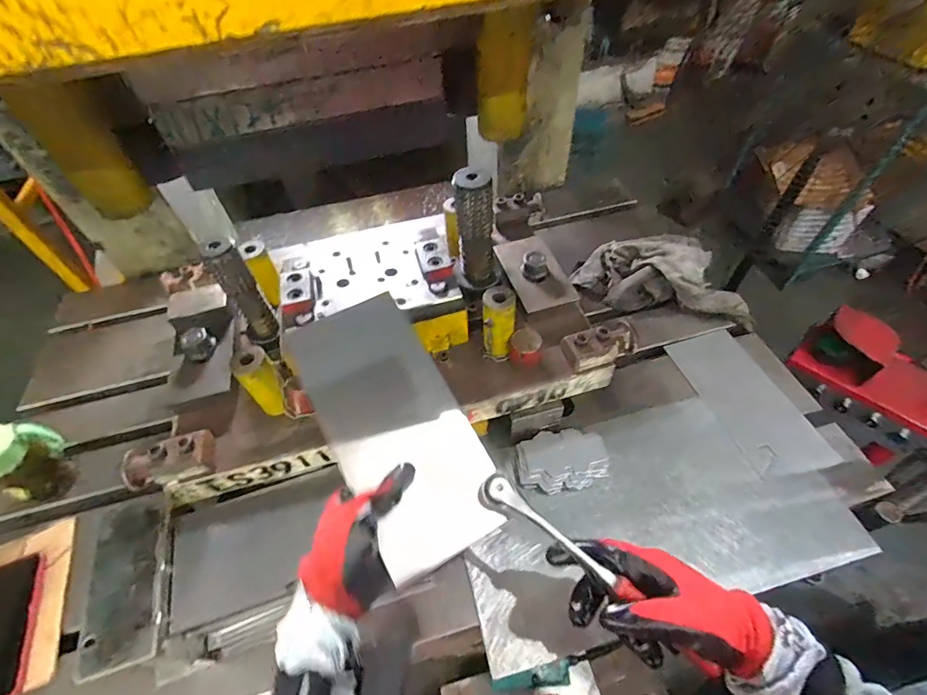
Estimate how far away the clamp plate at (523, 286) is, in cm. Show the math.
Endpoints: (518, 240), (554, 307)
True size ≈ 11.5 cm
Size in the image = √((554 − 518)² + (307 − 240)²) = 76 px
Focal length ≈ 440 px
Distance = focal length × true size ÷ size in the image = 440 × 11.5 ÷ 76 = 66.6 cm
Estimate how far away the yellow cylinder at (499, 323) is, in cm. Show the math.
Endpoints: (499, 284), (499, 361)
True size ≈ 9.8 cm
Size in the image = 361 − 284 = 77 px
Distance = focal length × true size ÷ size in the image = 440 × 9.8 ÷ 77 = 56.0 cm
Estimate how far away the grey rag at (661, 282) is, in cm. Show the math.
Endpoints: (569, 277), (748, 305)
True size ≈ 33.1 cm
Size in the image = √((748 − 569)² + (305 − 277)²) = 181 px
Distance = focal length × true size ÷ size in the image = 440 × 33.1 ÷ 181 = 80.5 cm
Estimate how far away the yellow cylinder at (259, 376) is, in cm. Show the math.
Endpoints: (236, 348), (286, 413)
True size ≈ 9.5 cm
Size in the image = √((286 − 236)² + (413 − 348)²) = 82 px
Distance = focal length × true size ÷ size in the image = 440 × 9.5 ÷ 82 = 51.0 cm
